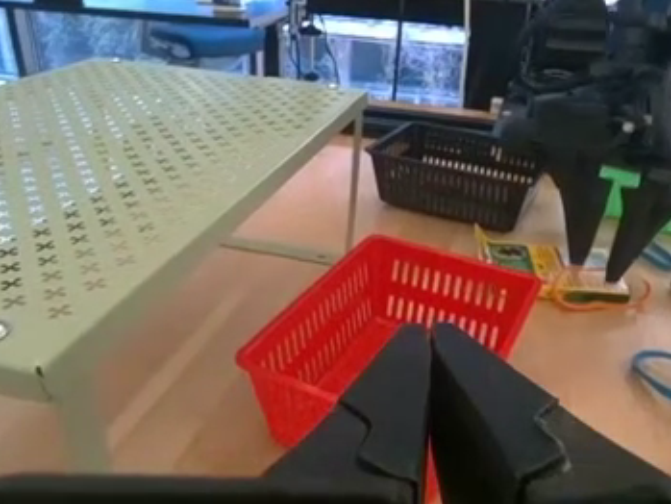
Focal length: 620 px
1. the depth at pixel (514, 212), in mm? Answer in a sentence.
Pixel (514, 212) sits 520 mm from the camera.
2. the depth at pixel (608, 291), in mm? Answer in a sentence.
Pixel (608, 291) sits 447 mm from the camera.
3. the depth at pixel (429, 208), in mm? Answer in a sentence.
Pixel (429, 208) sits 564 mm from the camera.
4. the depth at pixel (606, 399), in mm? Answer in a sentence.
Pixel (606, 399) sits 353 mm from the camera.
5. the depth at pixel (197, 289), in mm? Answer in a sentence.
Pixel (197, 289) sits 452 mm from the camera.
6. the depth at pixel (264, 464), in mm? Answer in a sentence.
Pixel (264, 464) sits 310 mm from the camera.
